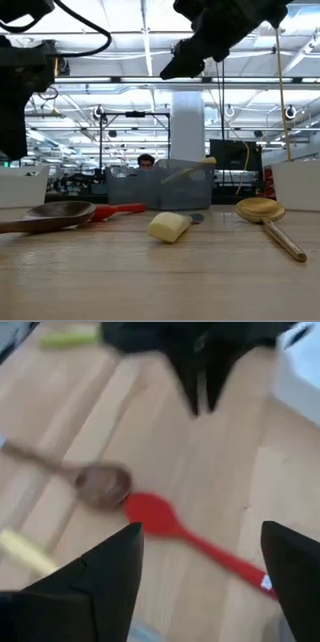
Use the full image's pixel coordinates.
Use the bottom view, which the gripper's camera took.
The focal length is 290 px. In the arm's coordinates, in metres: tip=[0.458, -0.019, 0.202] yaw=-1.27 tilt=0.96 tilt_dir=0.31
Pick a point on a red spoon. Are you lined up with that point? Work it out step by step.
Red spoon: at (181, 531)
Going straight down, the gripper lands at: (186, 621)
Gap right in the image ≈ -0.003 m
Gap up in the image ≈ 0.084 m
Image right, in the arm's axes = (cos(yaw), sin(yaw)) = (cos(-1.27), sin(-1.27)) = (0.296, -0.955)
Image up, in the arm's axes = (-sin(yaw), cos(yaw)) = (0.955, 0.296)
Move = gap right × image right + gap up × image up = -0.003 × (0.296, -0.955) + 0.084 × (0.955, 0.296) = (0.079, 0.028) m
Goal = tip + move = (0.458, -0.019) + (0.079, 0.028) = (0.537, 0.009) m
Distance to move = √(0.079² + 0.028²) = 0.084 m
Lined up (within 0.02 m)? 0.084 ≥ 0.02, so no
